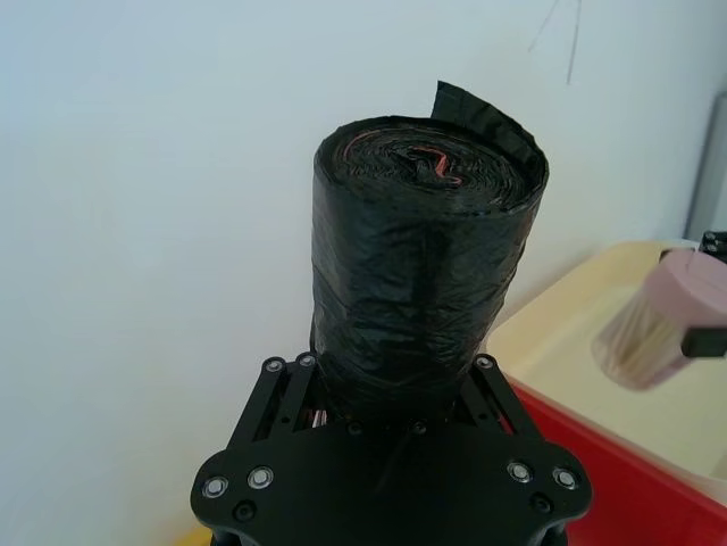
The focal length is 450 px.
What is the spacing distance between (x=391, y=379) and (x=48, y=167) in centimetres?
22.0

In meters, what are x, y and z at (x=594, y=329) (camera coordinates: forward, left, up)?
(0.601, -0.314, -0.074)

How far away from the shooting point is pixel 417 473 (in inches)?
4.09

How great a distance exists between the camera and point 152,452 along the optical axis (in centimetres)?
30.8

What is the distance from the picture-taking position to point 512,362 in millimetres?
512

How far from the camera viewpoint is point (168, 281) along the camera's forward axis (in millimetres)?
281

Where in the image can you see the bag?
[427, 263]

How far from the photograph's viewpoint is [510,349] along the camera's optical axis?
502mm

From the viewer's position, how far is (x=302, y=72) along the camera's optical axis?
0.30m

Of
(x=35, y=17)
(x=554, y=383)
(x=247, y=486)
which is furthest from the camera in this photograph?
(x=554, y=383)

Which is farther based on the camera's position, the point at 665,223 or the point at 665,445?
the point at 665,223

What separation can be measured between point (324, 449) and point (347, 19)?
0.977ft

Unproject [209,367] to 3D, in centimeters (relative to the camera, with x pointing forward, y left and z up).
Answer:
(31.5, 10.8, -6.6)

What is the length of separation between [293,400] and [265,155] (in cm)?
21.1

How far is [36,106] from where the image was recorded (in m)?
0.22

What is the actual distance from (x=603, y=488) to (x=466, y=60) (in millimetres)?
383

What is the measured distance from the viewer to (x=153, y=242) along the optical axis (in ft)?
0.89
